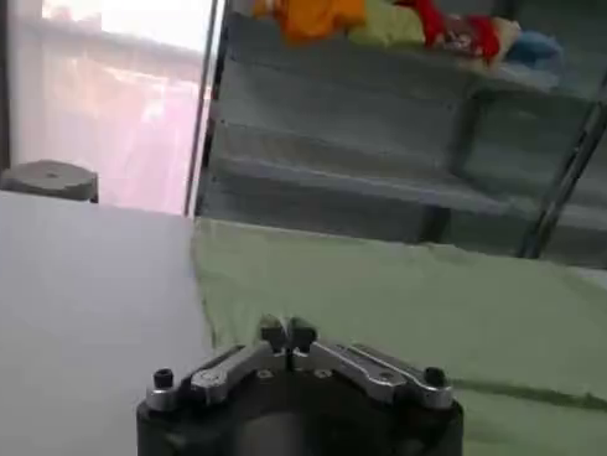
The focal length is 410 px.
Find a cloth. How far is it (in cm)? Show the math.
Location: (307, 24)
Edges: (276, 21), (364, 21)
Size in the image = 364 − 276 = 88 px
Physical size ≈ 20.0 cm
Depth = focal length × physical size / size in the image = 410 × 20.0 / 88 = 93.2 cm
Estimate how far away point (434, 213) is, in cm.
156.3
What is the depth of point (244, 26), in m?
1.232
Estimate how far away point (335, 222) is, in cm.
153.2
